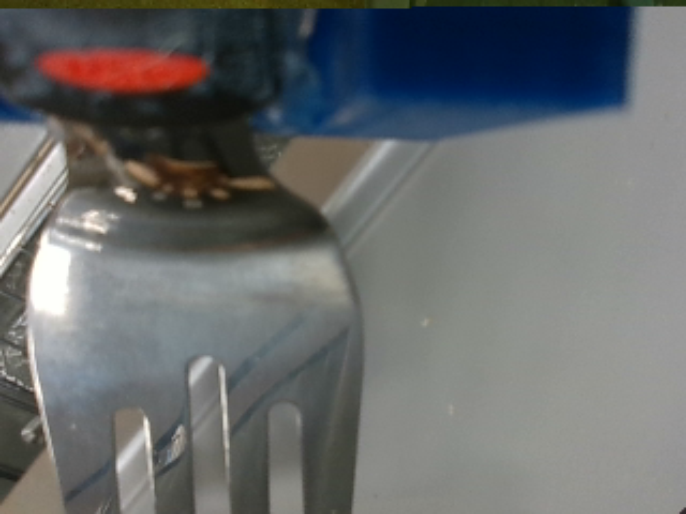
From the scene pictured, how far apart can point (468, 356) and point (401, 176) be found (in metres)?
0.05

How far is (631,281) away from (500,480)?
0.221ft

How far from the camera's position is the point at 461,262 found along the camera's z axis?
0.15 meters

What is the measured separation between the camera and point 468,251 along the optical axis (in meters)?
0.15

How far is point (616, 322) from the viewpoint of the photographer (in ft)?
0.58

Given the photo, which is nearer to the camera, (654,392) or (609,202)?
(609,202)

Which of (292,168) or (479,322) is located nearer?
(292,168)

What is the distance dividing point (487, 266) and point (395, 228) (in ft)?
0.09

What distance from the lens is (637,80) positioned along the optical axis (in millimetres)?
144

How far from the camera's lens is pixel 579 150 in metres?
0.15

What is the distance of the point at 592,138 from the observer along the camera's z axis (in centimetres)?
14.7

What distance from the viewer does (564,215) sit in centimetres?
15.4

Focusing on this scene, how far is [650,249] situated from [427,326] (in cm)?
6.3

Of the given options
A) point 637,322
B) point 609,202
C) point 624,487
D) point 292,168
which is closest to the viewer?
point 292,168

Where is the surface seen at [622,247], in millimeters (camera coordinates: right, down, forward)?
(67, -2, 165)

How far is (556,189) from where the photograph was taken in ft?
0.49

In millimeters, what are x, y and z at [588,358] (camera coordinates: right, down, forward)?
(64, 28, 178)

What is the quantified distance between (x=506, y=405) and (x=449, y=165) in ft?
0.24

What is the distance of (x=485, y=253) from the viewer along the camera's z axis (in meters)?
0.15

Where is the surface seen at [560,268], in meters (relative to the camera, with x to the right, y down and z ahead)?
(0.051, 0.004, 0.161)

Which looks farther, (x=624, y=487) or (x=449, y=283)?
(x=624, y=487)

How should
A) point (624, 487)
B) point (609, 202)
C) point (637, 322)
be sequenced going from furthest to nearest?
point (624, 487)
point (637, 322)
point (609, 202)

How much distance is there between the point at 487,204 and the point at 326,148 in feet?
0.13
